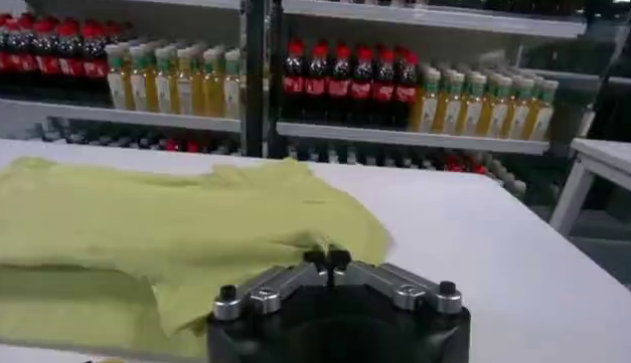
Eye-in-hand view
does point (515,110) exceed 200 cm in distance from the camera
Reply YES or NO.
NO.

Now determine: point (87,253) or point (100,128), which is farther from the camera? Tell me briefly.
For point (87,253) versus point (100,128), the deeper object is point (100,128).

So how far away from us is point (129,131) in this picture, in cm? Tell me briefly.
The photo places point (129,131) at a depth of 131.6 cm.

